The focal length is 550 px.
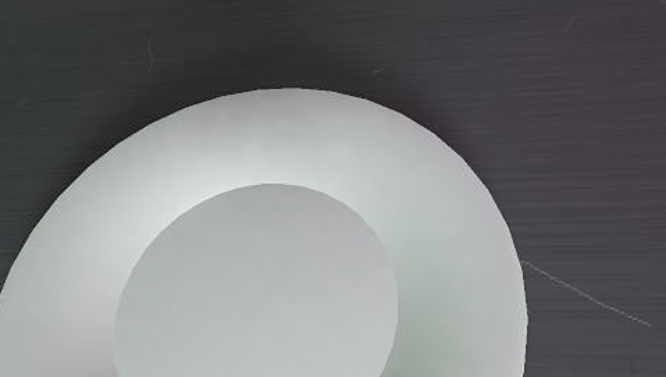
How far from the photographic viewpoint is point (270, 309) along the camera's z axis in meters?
0.180

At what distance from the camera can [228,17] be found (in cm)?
27.1

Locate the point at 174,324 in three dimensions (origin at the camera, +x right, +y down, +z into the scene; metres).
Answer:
(-0.053, 0.045, 0.182)

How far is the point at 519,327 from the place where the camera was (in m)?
0.154

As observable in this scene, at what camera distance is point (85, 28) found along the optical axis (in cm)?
28.3

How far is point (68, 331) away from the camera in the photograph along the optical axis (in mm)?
179

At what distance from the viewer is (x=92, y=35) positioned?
0.279 m

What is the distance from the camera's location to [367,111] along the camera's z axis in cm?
20.5

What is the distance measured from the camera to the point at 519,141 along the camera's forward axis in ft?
0.679

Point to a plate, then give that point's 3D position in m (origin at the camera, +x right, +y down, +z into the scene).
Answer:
(255, 315), at (-0.026, 0.042, 0.180)
